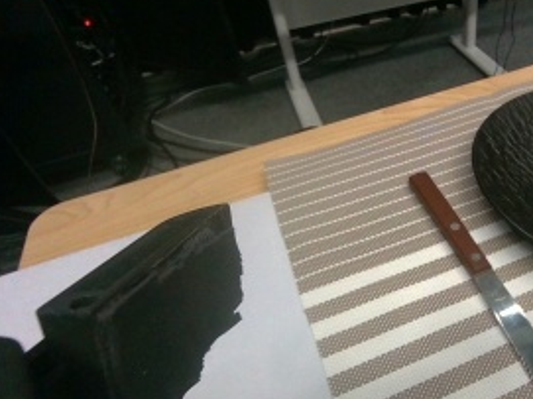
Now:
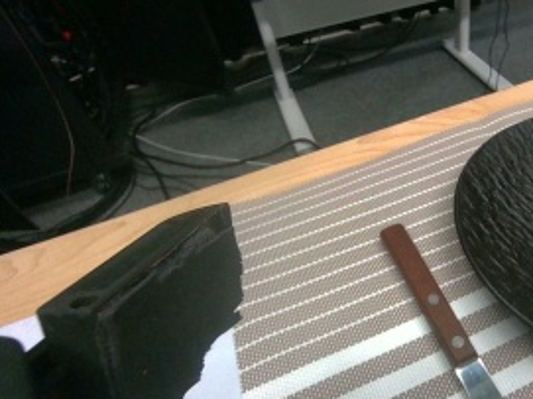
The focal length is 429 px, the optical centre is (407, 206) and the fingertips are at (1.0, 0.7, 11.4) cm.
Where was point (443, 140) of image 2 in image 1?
[458, 110]
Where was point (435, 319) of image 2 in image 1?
[457, 241]
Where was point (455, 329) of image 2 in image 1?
[473, 248]
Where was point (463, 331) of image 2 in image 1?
[481, 249]
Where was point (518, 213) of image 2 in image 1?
[524, 164]
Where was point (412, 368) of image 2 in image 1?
[437, 278]
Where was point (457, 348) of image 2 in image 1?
[475, 262]
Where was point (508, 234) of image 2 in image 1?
[516, 180]
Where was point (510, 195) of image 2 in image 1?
[518, 150]
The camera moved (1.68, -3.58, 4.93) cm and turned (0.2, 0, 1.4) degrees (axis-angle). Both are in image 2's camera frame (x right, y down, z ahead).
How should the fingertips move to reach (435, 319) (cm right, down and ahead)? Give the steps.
Same point in image 1: (457, 241)
Lens distortion: small
Corrected for the turn = (457, 241) rotated by (-0.2, 0, -1.4) degrees = (458, 241)
Parallax in y = 241 - 319 = -78 px
Pixels from centre = 241 - 206 = 35 px
Depth = (focal length * move down - pixels from centre * move ahead) / parallax = (429 * (-3.58) - 35 * 4.93) / (-78) = (-1535.82 - 172.55) / (-78) = -1708.37 / (-78) = 21.9 cm
Right of the camera = (x - centre x) * depth / focal length = (435 - 407) * 21.9 / 429 = 1.4 cm
Down from the camera = (y - centre y) * depth / focal length = (319 - 206) * 21.9 / 429 = 5.8 cm
Offset = (right, down, depth) - fingertips = (1.4, 5.8, 21.9) - (1.0, 0.7, 11.4) = (0.4, 5.1, 10.5) cm
Is that point where the fingertips would close? no
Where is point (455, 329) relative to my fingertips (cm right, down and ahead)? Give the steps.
Same point in image 1: (473, 248)
Lens distortion: small
Corrected for the turn = (473, 248) rotated by (-0.2, 0, -1.4) degrees = (474, 248)
Parallax in y = 248 - 329 = -81 px
Pixels from centre = 248 - 206 = 42 px
Depth = (focal length * move down - pixels from centre * move ahead) / parallax = (429 * (-3.58) - 42 * 4.93) / (-81) = (-1535.82 - 207.06) / (-81) = -1742.88 / (-81) = 21.5 cm
Right of the camera = (x - centre x) * depth / focal length = (455 - 407) * 21.5 / 429 = 2.4 cm
Down from the camera = (y - centre y) * depth / focal length = (329 - 206) * 21.5 / 429 = 6.2 cm
Offset = (right, down, depth) - fingertips = (2.4, 6.2, 21.5) - (1.0, 0.7, 11.4) = (1.4, 5.5, 10.1) cm
Is that point where the fingertips would close? no
